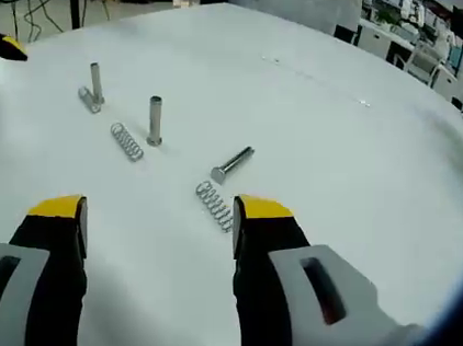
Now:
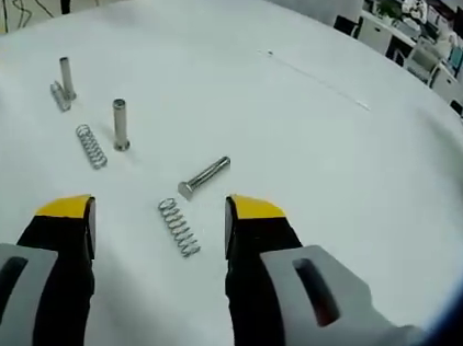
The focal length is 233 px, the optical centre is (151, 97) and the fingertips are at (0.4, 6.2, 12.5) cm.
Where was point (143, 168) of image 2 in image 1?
[176, 159]
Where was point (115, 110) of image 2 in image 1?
[152, 106]
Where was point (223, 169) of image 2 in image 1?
[248, 157]
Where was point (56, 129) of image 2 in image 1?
[88, 129]
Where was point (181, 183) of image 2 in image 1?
[214, 168]
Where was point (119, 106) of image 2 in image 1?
[155, 102]
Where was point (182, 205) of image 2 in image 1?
[217, 187]
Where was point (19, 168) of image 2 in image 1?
[54, 163]
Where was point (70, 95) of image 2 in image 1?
[99, 99]
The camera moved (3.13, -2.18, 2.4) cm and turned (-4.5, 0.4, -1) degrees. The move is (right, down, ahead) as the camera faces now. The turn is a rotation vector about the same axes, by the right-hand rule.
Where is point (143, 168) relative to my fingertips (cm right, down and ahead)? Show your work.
In image 1: (176, 159)
Lens distortion: small
Without the rotation = (176, 159) rotated by (4.5, -0.4, 1) degrees = (173, 140)
Disparity in x = 173 - 143 = 30 px
Pixels from centre = 173 - 151 = 22 px
Depth = (focal length · move right - pixels from centre · move ahead) / disparity = (233 · 3.13 - 22 · 2.4) / 30 = (729.29 - 52.8) / 30 = 676.49 / 30 = 22.5 cm
Right of the camera ≈ -0.9 cm
Down from the camera ≈ 7.1 cm
Offset = (right, down, depth) - fingertips = (-0.9, 7.1, 22.5) - (0.4, 6.2, 12.5) = (-1.3, 0.9, 10.0) cm
Would the fingertips close on that exact spot? no
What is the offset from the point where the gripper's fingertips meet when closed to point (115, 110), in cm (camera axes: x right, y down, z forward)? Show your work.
In image 1: (152, 106)
Lens distortion: small
Without the rotation = (152, 106) rotated by (4.5, -0.4, 1) degrees = (150, 88)
Disparity in x = 150 - 115 = 35 px
Pixels from centre = 150 - 151 = -1 px
Depth = (focal length · move right - pixels from centre · move ahead) / disparity = (233 · 3.13 - (-1) · 2.4) / 35 = (729.29 - (-2.4)) / 35 = 731.69 / 35 = 20.9 cm
Right of the camera = (x - centre x) · depth / focal length = (115 - 151) · 20.9 / 233 = -3.2 cm
Down from the camera = (y - centre y) · depth / focal length = (110 - 97) · 20.9 / 233 = 1.2 cm
Offset = (right, down, depth) - fingertips = (-3.2, 1.2, 20.9) - (0.4, 6.2, 12.5) = (-3.6, -5.0, 8.4) cm
Would the fingertips close on that exact spot? no
